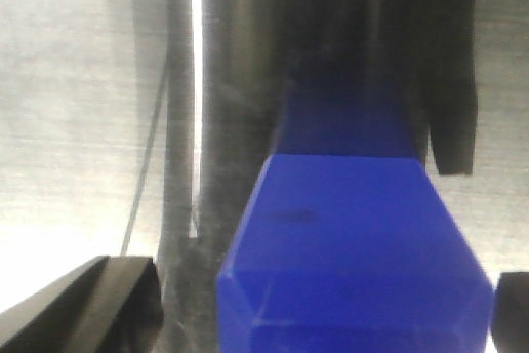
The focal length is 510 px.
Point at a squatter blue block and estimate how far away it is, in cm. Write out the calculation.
Pixel: (356, 291)
Edges: (219, 306), (491, 306)
Size in pixels = 491 - 219 = 272 px
Real size ≈ 4.5 cm
Distance from the camera = focal length * real size / size in pixels = 510 * 4.5 / 272 = 8.4 cm
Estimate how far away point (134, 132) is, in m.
0.153
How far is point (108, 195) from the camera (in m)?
0.159
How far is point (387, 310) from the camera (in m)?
0.079
